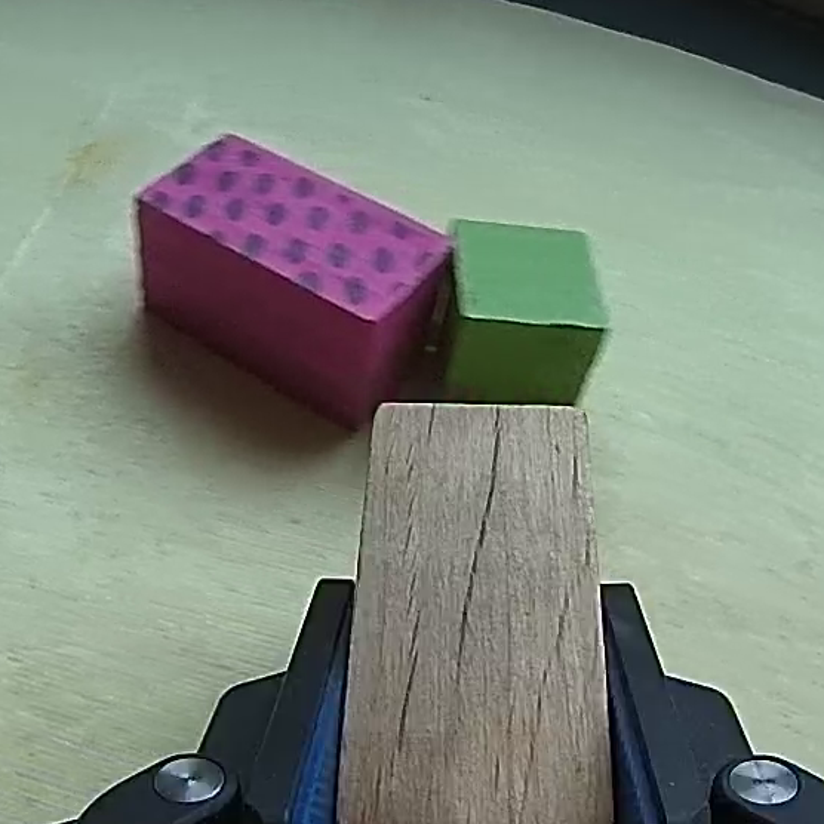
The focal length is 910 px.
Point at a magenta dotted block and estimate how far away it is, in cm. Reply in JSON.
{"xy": [314, 285], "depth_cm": 16.0}
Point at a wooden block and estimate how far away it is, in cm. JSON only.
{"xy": [479, 774], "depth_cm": 8.7}
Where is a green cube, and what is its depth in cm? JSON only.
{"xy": [528, 319], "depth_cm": 16.7}
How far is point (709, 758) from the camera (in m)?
0.083
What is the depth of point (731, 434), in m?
0.198
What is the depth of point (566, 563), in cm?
10.5
